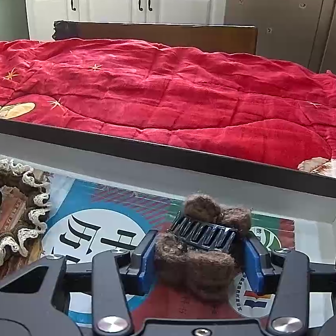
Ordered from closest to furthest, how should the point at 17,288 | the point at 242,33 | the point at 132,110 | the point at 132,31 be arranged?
the point at 17,288
the point at 132,110
the point at 242,33
the point at 132,31

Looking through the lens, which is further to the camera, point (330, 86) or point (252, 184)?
point (330, 86)

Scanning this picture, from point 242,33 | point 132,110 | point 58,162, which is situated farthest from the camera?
point 242,33

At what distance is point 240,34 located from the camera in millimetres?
527

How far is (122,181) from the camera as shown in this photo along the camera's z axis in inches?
8.21

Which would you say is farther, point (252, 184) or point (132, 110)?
point (132, 110)

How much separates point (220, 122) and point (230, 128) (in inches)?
0.58

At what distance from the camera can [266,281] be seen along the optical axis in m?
0.091

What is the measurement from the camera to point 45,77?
362mm

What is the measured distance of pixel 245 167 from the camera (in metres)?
0.185

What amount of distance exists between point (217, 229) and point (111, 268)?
0.061 m

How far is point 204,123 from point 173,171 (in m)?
0.102

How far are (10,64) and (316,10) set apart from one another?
3.649 ft

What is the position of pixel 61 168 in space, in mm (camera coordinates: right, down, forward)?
(-82, 1, 218)

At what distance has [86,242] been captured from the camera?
0.576 feet

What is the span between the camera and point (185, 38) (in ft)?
1.851

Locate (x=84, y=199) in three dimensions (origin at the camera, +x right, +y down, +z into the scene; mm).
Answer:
(-58, 22, 200)

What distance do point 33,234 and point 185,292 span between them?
0.315ft

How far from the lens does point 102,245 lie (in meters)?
0.175

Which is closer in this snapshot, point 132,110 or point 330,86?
point 132,110

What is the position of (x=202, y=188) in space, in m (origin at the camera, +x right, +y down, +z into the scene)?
(0.022, 0.013, 0.196)

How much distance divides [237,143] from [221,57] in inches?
7.84

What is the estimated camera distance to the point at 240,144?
0.254 m
